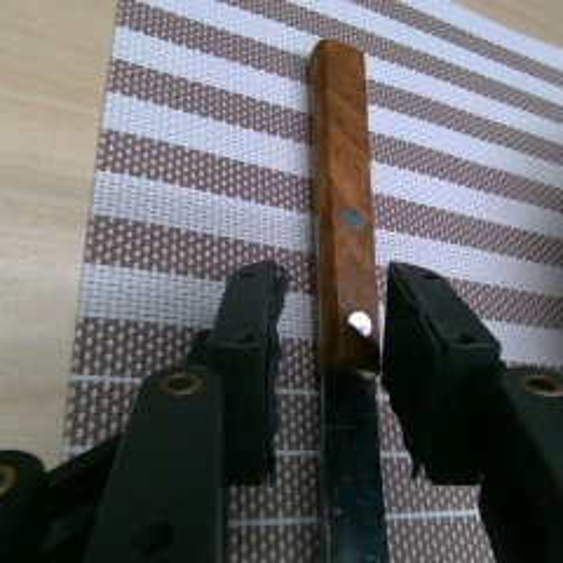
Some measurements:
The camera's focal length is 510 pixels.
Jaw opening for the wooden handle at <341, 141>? 14 mm
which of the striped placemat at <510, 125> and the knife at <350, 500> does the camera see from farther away The striped placemat
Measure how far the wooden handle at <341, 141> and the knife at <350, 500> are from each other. 79 mm
